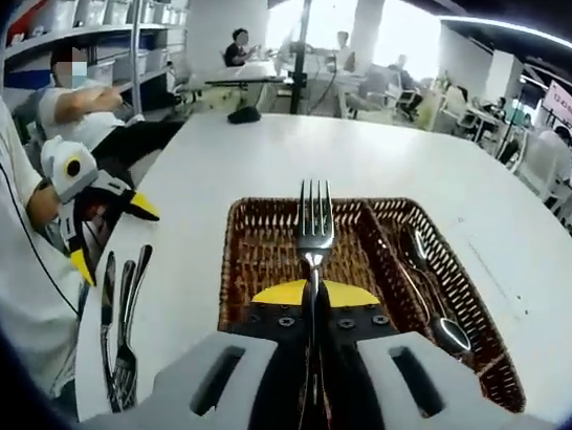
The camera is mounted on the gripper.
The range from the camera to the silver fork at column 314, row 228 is 0.5ft.
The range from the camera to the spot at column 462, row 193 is 1.3ft.
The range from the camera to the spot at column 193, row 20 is 7.9ft.
